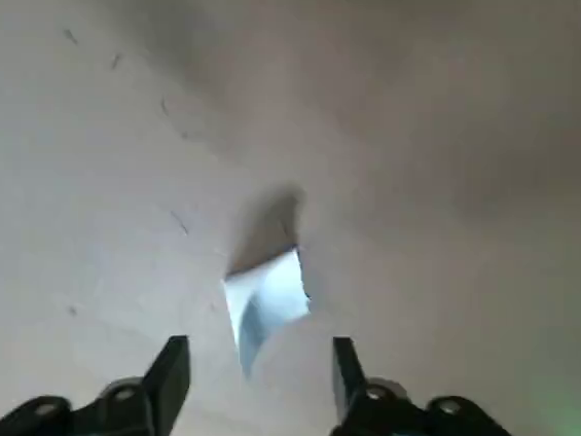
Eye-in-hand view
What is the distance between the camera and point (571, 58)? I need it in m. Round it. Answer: approx. 0.20 m
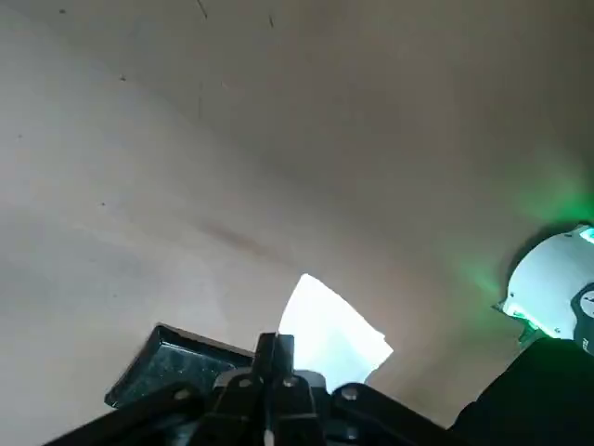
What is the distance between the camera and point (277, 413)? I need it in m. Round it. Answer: approx. 0.09 m
